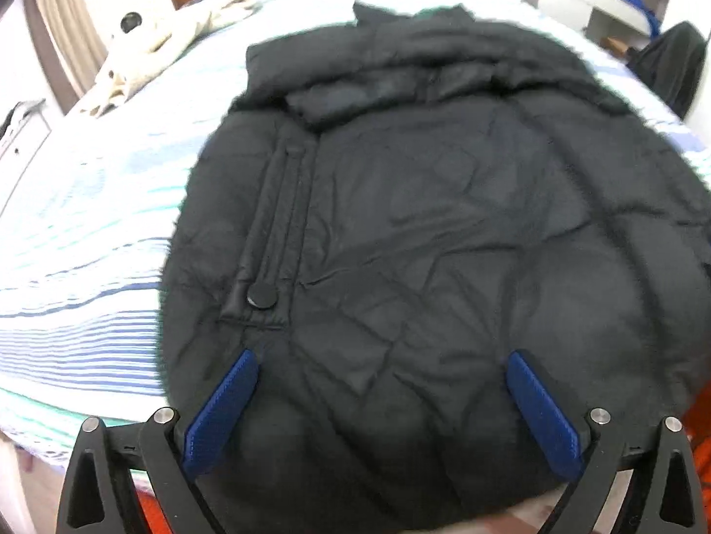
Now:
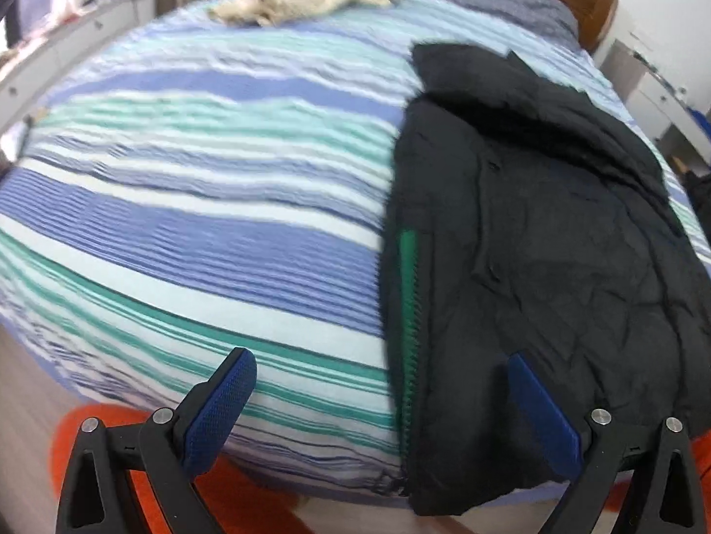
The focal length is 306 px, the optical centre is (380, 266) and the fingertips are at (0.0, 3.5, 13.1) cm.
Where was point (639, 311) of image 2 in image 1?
[547, 252]
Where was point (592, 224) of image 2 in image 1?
[444, 157]
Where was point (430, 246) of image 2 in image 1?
[170, 298]
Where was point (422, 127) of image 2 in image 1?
[209, 148]
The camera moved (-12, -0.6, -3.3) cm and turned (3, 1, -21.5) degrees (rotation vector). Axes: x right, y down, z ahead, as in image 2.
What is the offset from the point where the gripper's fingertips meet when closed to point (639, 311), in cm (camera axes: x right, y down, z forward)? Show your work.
Match in image 1: (547, 252)
Lens distortion: too large to triangulate
Depth by eye ~ 15.4 cm
Right of the camera ~ 18.1 cm
Down from the camera ~ 3.1 cm
From the fingertips = (right, down, depth) - fingertips = (18.1, 3.1, 15.4) - (0.0, 3.5, 13.1) = (18.1, -0.4, 2.3) cm
Is that point where the fingertips would close? no
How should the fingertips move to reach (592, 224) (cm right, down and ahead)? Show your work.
Match in image 1: (444, 157)
Lens distortion: too large to triangulate
Depth by eye ~ 19.9 cm
Right of the camera ~ 16.9 cm
Down from the camera ~ -3.3 cm
From the fingertips = (right, down, depth) - fingertips = (16.9, -3.3, 19.9) - (0.0, 3.5, 13.1) = (16.9, -6.8, 6.8) cm
Is that point where the fingertips would close? no
